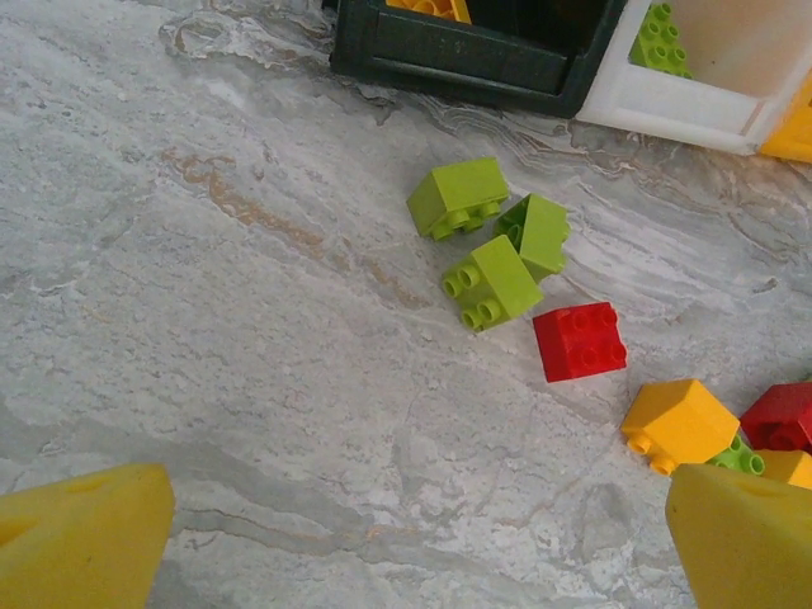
Question: Which direction, left or right, would the orange-yellow brick near (x=675, y=424) travel in this view if relocated to the gripper's other side?
Answer: left

Question: Should the camera swing right or left to carry the small red plastic brick near (x=579, y=336) away from the centre of the view?
Answer: left

